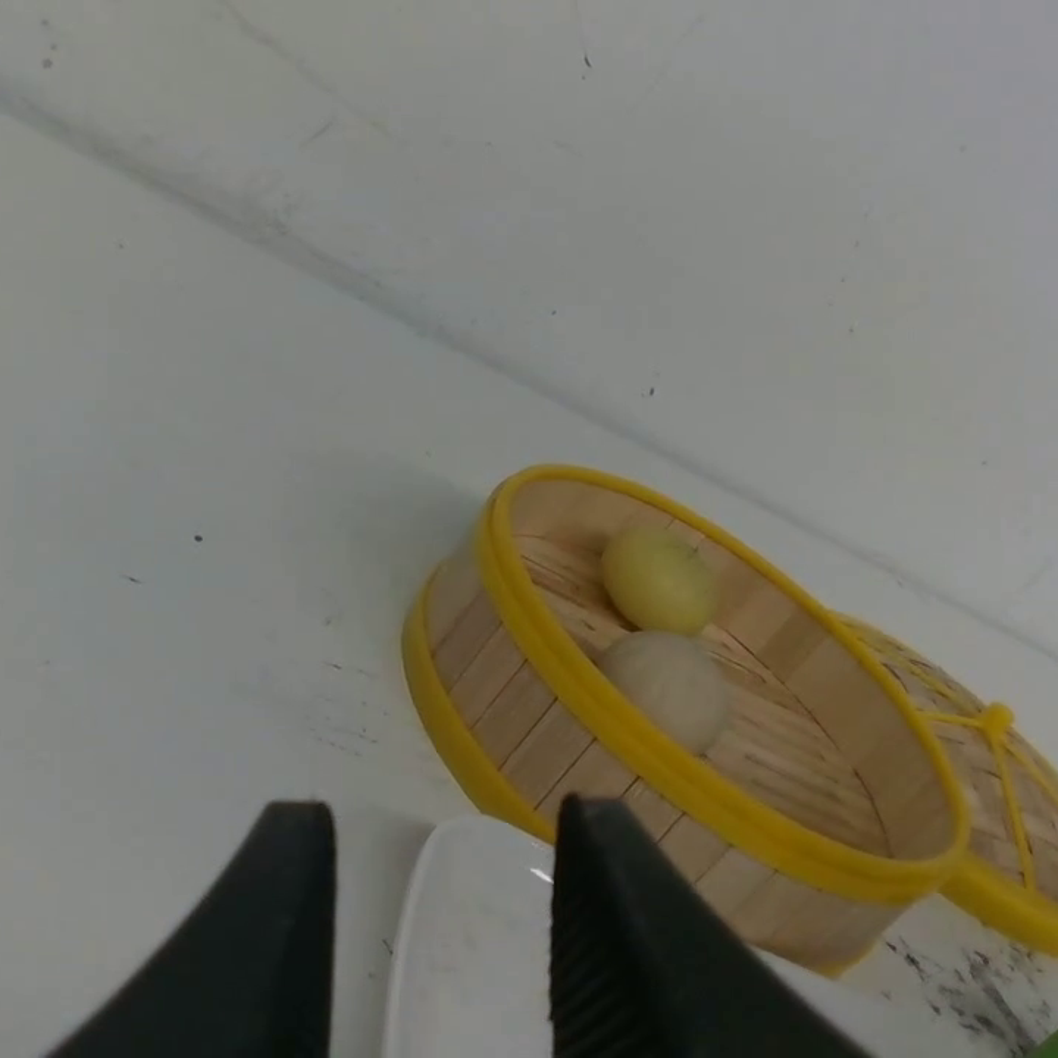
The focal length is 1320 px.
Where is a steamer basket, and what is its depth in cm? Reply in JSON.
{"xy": [842, 766], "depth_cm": 58.4}
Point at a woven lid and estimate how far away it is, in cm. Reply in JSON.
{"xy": [1045, 886], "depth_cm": 62.3}
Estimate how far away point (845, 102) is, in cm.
77.1
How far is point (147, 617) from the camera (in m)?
0.446
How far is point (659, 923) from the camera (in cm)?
9.2
